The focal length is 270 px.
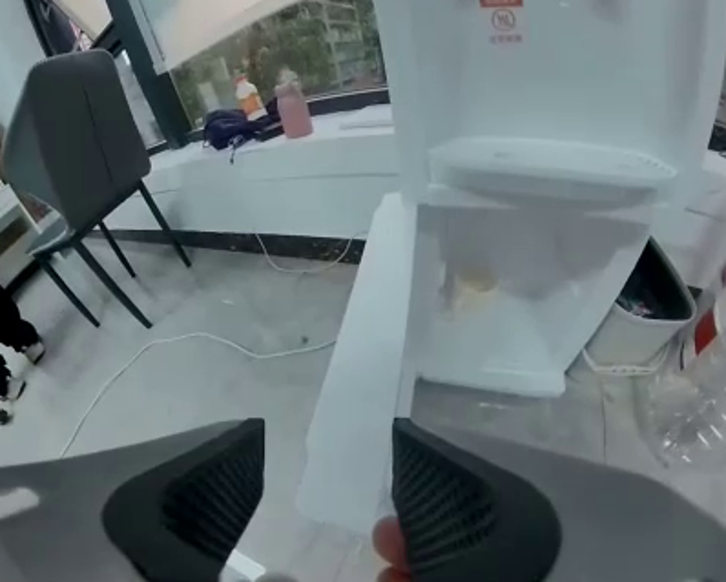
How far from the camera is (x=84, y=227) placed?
0.492 metres

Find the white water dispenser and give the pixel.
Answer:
(542, 37)

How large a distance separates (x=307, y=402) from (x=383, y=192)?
502 mm

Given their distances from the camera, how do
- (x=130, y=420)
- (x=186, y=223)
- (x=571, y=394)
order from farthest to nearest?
1. (x=186, y=223)
2. (x=130, y=420)
3. (x=571, y=394)

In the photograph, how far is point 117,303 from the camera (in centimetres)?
88.9

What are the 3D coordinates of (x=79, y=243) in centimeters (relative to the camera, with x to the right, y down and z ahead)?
(-74.2, -12.4, 49.7)

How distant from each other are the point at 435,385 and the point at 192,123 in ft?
4.696

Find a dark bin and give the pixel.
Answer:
(643, 301)

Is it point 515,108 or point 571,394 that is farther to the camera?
point 571,394

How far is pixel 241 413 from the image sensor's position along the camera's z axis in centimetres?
54.3

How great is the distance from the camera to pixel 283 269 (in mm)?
876

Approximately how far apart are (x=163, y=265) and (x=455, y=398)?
122.6cm

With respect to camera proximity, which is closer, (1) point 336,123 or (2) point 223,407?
(2) point 223,407

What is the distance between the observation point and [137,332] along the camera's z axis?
29.86 inches

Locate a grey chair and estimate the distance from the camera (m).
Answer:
(86, 146), 0.429 m

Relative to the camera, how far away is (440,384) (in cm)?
54.2

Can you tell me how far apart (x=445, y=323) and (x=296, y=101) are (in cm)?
62.1

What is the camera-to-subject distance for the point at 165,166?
0.807m

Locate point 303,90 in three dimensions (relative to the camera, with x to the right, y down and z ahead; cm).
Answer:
(-19.5, -72.5, 84.2)

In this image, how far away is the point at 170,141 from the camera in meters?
0.987
